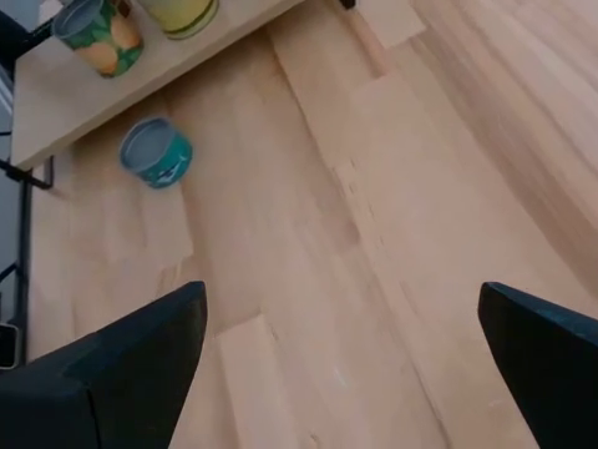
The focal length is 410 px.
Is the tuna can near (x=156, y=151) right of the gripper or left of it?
Left
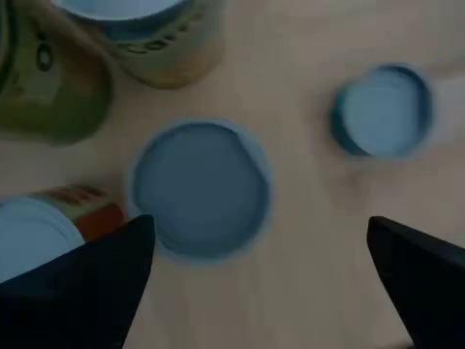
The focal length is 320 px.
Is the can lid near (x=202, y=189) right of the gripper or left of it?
Left
